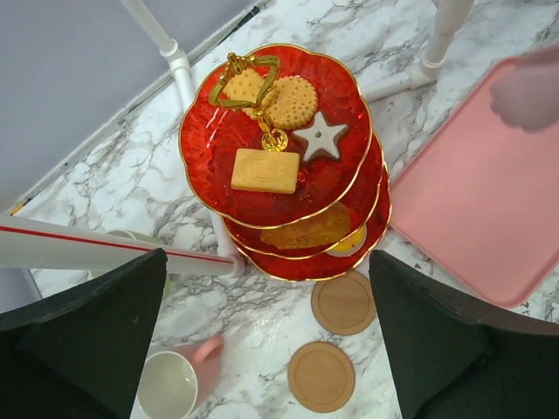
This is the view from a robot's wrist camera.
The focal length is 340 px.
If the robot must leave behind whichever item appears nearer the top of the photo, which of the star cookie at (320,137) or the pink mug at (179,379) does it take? the pink mug
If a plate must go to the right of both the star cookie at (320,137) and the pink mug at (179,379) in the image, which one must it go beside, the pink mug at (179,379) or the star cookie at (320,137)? the star cookie
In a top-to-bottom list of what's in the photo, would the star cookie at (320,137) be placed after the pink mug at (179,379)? no
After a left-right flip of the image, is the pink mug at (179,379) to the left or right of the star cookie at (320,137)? right
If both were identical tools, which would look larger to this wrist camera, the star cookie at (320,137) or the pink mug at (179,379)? the star cookie
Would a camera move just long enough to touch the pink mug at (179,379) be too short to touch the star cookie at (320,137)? no
